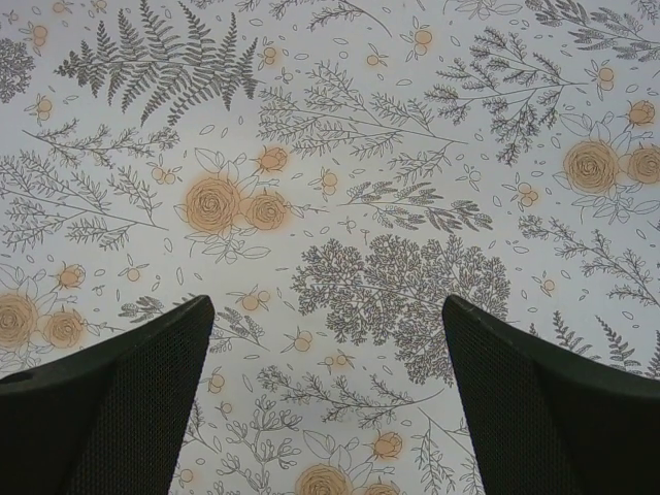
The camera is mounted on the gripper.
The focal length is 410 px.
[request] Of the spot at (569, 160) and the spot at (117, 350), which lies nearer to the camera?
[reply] The spot at (117, 350).
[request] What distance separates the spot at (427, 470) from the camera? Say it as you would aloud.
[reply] Twenty-eight centimetres.
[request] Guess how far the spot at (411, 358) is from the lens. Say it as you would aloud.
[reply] Twenty-nine centimetres.
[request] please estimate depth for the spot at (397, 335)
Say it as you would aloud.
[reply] Twenty-nine centimetres.
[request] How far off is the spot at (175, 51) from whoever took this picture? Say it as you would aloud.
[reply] Thirty-one centimetres.
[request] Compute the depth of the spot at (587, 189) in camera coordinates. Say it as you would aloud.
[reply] Twenty-nine centimetres.
